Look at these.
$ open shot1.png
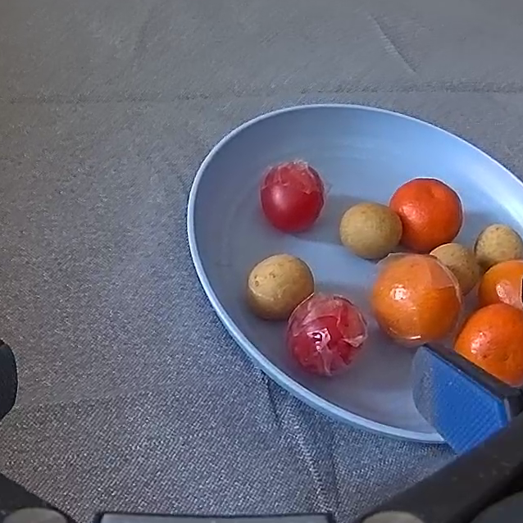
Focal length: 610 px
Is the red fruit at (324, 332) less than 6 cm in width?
yes
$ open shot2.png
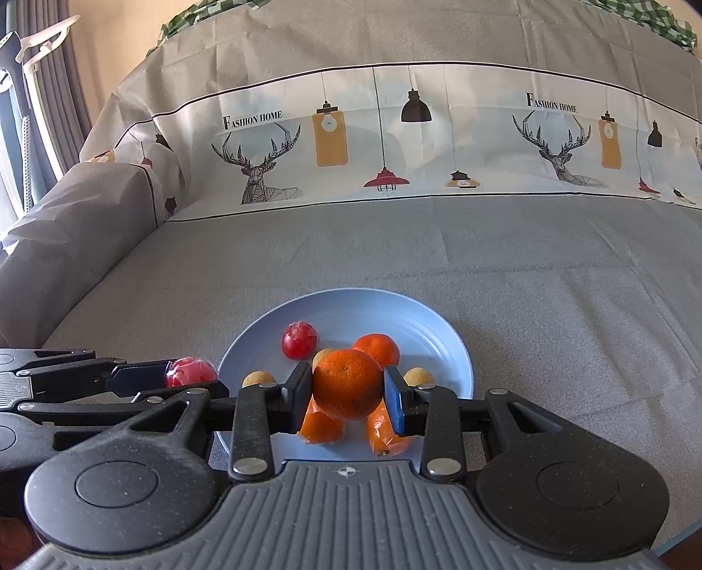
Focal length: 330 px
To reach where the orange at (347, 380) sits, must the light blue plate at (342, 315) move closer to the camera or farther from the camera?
closer
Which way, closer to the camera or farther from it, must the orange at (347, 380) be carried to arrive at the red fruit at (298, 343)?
farther
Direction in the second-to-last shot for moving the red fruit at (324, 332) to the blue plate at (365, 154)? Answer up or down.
up
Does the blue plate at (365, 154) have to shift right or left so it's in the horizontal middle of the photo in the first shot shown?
left
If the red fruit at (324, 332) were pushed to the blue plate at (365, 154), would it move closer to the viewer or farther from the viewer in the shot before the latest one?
farther
